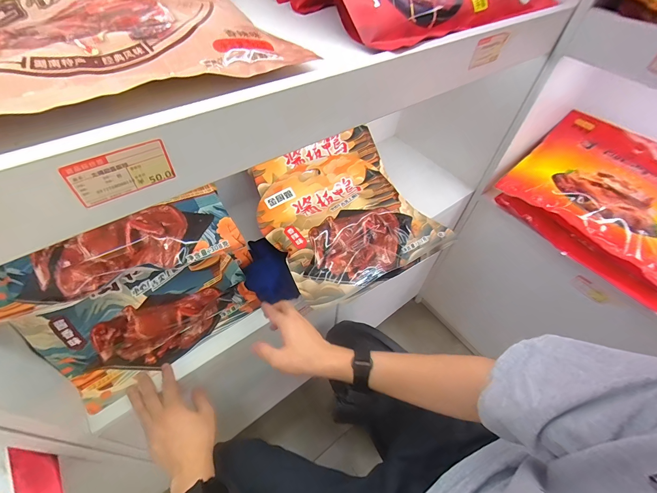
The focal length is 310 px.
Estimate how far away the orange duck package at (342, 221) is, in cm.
64.1
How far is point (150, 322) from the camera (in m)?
0.47
